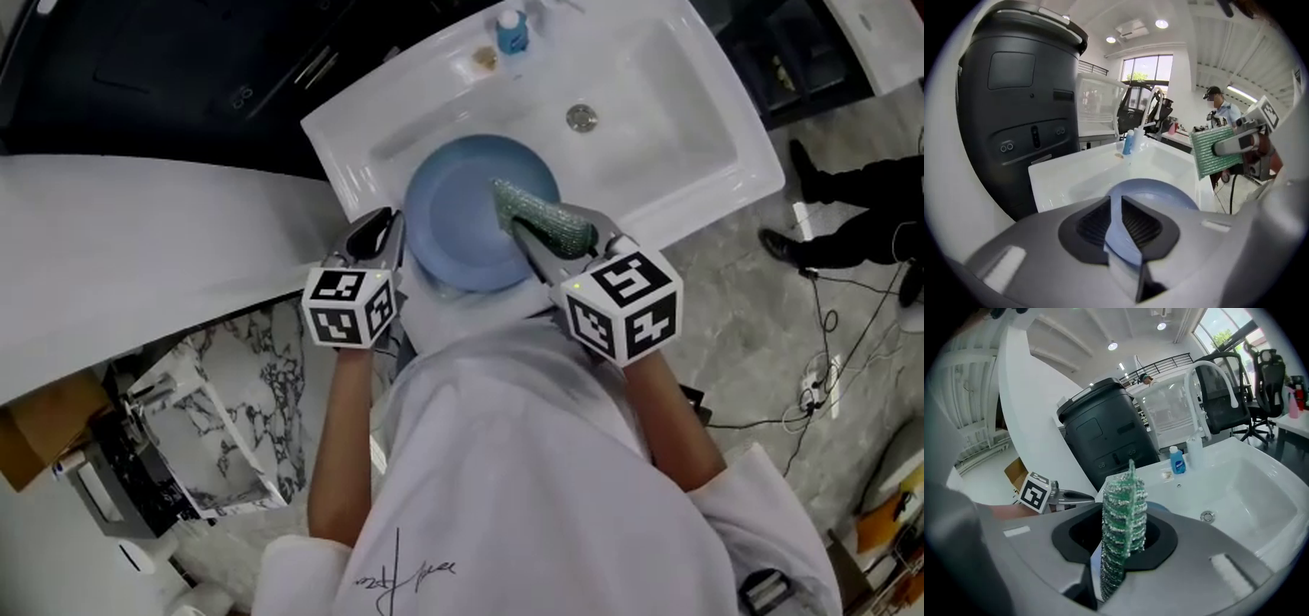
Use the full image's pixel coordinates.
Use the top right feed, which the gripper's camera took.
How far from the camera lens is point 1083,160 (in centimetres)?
30.6

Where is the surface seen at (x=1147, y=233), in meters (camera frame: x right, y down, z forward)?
(0.026, 0.072, 0.063)

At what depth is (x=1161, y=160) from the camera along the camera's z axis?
21.55 inches

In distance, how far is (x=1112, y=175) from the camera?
32.3 centimetres

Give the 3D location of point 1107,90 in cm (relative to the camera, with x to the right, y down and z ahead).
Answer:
(-8.0, -47.9, 60.4)

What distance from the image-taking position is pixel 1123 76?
4.52 m

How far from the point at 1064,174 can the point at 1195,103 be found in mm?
4720

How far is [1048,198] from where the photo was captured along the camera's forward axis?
5.85 inches

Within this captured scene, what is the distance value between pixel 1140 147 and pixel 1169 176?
0.26m

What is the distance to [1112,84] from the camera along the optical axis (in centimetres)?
57.9

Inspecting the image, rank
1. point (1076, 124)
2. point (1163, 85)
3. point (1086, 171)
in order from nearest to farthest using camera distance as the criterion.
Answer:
1. point (1086, 171)
2. point (1076, 124)
3. point (1163, 85)

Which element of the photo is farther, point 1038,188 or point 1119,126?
point 1119,126

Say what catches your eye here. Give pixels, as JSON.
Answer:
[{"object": "black bin", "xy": [1020, 109]}, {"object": "scrubber", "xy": [1204, 156]}]

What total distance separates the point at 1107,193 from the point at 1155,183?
159 millimetres

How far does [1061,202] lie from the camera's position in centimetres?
15.6

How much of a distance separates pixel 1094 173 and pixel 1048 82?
38.4 cm

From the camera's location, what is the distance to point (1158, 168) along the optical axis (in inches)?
21.95

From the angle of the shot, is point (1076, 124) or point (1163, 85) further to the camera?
point (1163, 85)
